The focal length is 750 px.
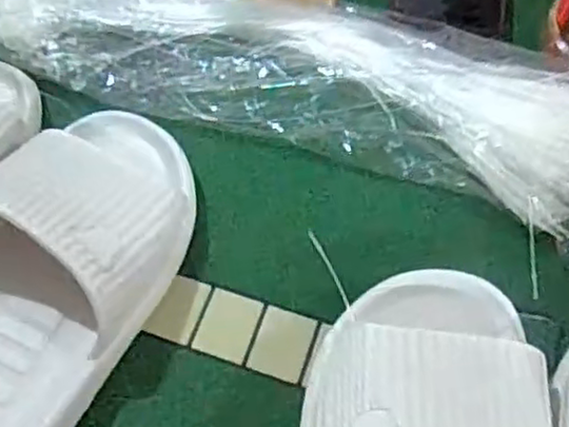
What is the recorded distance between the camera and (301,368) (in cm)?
39.1

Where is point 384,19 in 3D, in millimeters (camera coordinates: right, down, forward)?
(65, -127, 506)

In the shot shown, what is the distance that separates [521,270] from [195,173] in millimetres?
196

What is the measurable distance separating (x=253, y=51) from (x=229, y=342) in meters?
0.21

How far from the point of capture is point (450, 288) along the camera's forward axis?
39.4 cm

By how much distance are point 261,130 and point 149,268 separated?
13.1 centimetres

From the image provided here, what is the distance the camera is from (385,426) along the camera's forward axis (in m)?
0.32

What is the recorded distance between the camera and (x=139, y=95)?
479 mm

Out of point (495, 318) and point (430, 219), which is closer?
point (495, 318)

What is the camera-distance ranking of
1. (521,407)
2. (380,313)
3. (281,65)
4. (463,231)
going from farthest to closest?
(281,65) → (463,231) → (380,313) → (521,407)

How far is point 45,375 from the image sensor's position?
0.36m

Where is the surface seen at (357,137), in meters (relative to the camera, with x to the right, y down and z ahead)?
(0.045, -0.047, 0.471)

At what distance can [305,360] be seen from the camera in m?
0.39

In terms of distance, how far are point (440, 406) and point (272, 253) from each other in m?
0.15

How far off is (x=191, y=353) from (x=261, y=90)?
0.609 ft

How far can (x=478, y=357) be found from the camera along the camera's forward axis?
0.34m

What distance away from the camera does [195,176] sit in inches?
17.73

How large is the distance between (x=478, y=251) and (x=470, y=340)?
93mm

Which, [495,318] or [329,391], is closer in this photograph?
[329,391]

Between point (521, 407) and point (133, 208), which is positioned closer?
point (521, 407)

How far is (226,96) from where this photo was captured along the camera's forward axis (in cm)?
48.5

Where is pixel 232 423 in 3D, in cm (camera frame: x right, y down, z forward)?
(-2.7, 10.7, 37.4)

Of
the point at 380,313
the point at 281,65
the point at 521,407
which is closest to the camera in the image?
the point at 521,407
